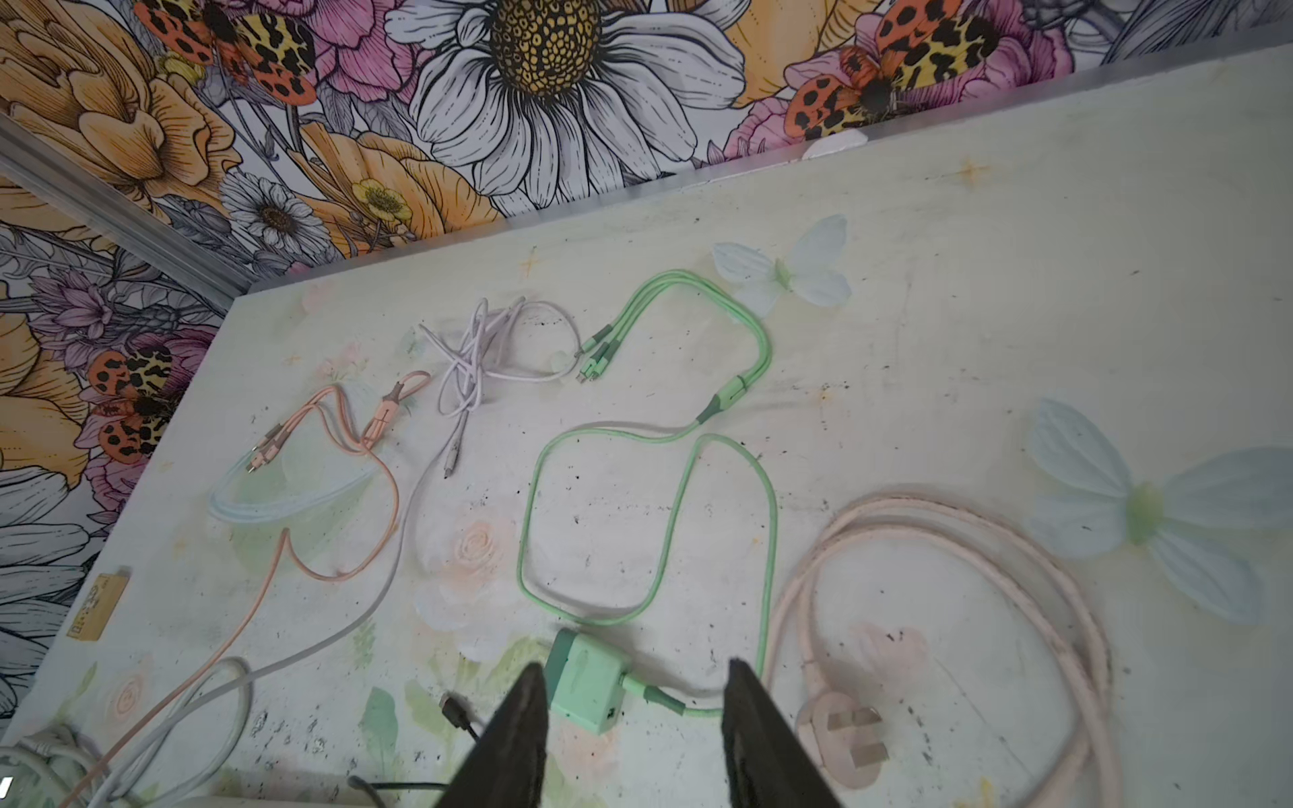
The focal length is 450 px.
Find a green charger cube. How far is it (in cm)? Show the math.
Location: (586, 668)
Edges: (545, 664), (622, 697)
Size in pixels = √((622 − 545)² + (697 − 664)²) = 84 px
True size ≈ 4.9 cm
Depth = focal length × true size / size in pixels = 450 × 4.9 / 84 = 26.2 cm
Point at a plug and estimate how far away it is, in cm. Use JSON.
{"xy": [837, 728], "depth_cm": 20.8}
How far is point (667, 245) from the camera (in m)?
0.407
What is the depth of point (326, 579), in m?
0.381
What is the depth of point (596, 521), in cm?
32.4
